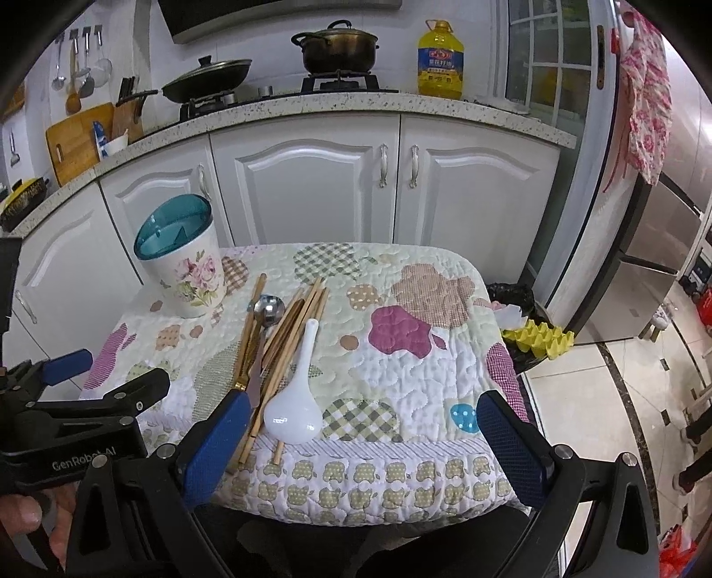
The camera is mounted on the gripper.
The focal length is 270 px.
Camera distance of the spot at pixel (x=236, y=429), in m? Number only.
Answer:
0.100
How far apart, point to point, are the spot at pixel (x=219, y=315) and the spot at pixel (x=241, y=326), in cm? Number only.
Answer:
4.5
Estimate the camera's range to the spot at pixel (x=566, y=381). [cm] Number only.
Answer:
82.4
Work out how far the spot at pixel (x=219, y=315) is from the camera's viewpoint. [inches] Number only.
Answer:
13.5
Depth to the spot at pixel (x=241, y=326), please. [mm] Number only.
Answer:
331
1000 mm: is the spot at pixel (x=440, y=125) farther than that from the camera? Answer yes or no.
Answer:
no
